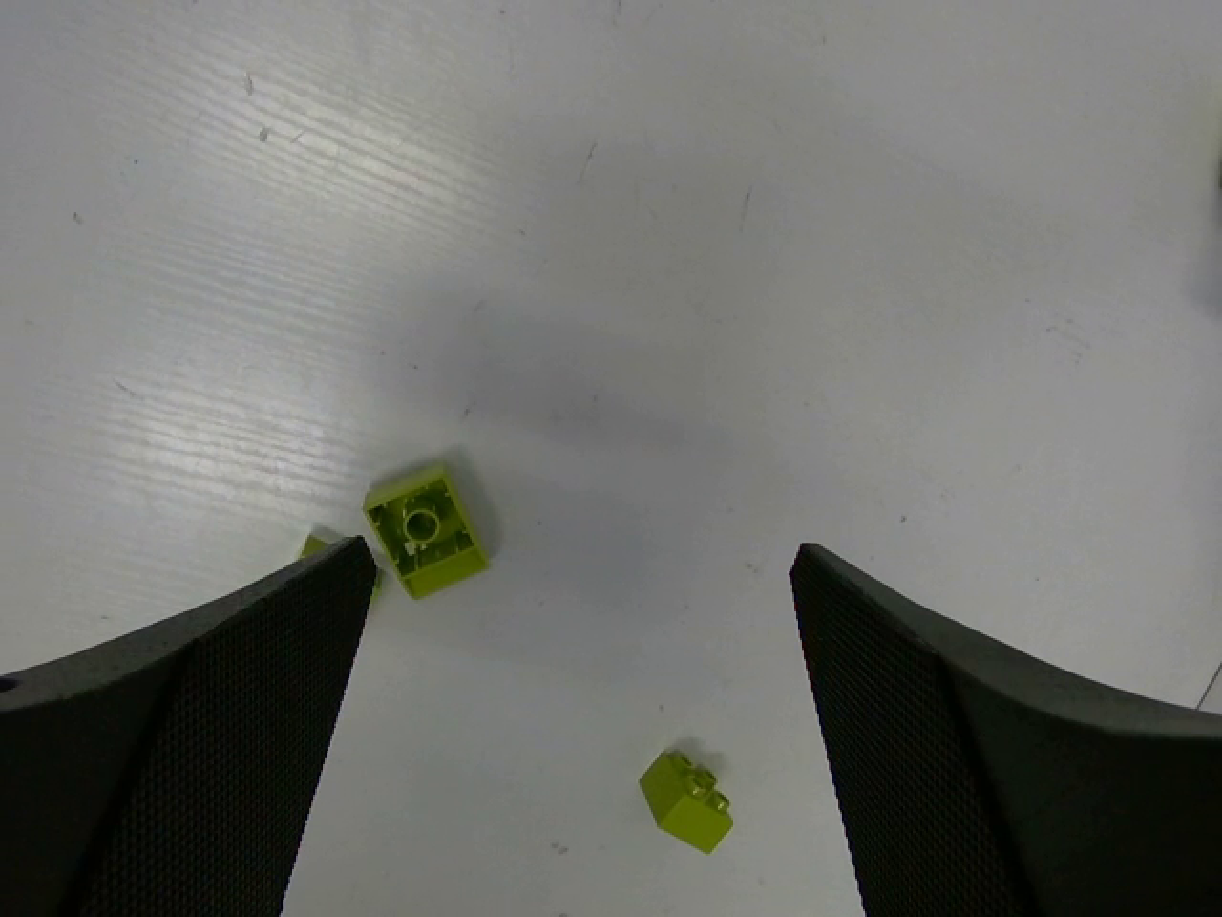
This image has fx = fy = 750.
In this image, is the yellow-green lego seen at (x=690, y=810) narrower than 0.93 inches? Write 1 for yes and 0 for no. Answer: 0
